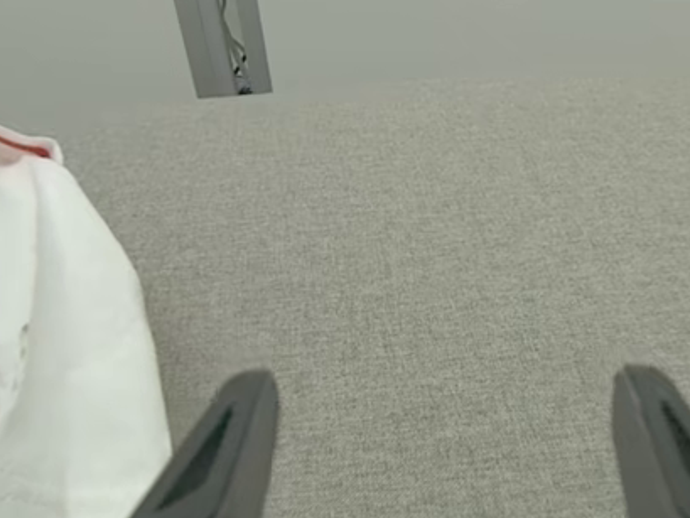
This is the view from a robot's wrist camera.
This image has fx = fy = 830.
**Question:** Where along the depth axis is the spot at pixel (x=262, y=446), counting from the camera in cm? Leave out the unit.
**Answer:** 9.5

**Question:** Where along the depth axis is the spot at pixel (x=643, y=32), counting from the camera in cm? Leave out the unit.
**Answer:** 73.8

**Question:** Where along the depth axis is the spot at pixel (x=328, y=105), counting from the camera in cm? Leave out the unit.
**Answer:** 43.9

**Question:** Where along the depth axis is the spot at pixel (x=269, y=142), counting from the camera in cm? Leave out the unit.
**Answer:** 39.7

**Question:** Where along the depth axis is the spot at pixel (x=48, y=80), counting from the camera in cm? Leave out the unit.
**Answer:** 75.4

